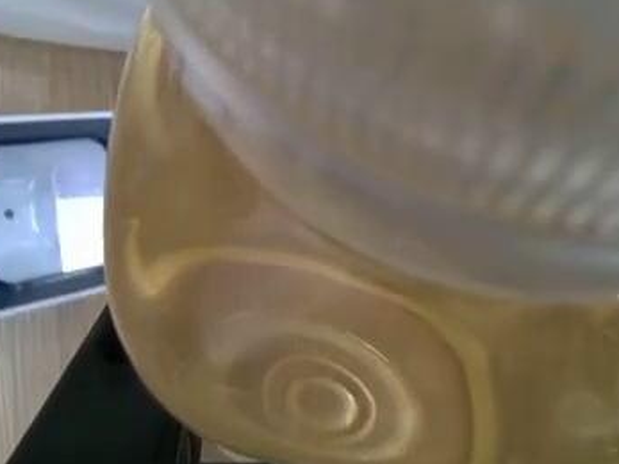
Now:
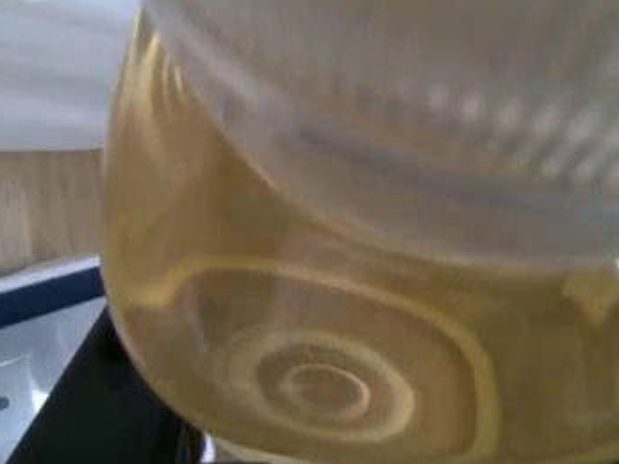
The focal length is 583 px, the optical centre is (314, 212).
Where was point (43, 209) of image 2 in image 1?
[53, 89]
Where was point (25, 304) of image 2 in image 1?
[25, 132]
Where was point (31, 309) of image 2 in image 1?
[29, 136]
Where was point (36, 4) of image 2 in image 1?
out of view
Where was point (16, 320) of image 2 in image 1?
[18, 141]
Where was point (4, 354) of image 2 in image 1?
[8, 161]
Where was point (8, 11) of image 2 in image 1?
out of view
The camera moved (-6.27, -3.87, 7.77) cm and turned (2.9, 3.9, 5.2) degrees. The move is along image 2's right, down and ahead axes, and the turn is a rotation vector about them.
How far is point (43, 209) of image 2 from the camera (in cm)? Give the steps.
In image 1: (53, 89)
Lens distortion: small
Corrected for the turn = (53, 89) rotated by (-2.9, -3.9, -5.2) degrees = (-3, 142)
Parallax in y = 142 − 209 = -67 px
Pixels from centre = 142 − 212 = -70 px
Depth = (focal length × move down − pixels from centre × move ahead) / parallax = (583 × (-3.87) − (-70) × 7.77) / (-67) = (-2256.21 − (-543.9)) / (-67) = -1712.31 / (-67) = 25.6 cm
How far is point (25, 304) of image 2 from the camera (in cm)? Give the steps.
In image 1: (25, 132)
Lens distortion: small
Corrected for the turn = (25, 132) rotated by (-2.9, -3.9, -5.2) degrees = (-30, 189)
Parallax in y = 189 − 304 = -115 px
Pixels from centre = 189 − 212 = -23 px
Depth = (focal length × move down − pixels from centre × move ahead) / parallax = (583 × (-3.87) − (-23) × 7.77) / (-115) = (-2256.21 − (-178.71)) / (-115) = -2077.5 / (-115) = 18.1 cm
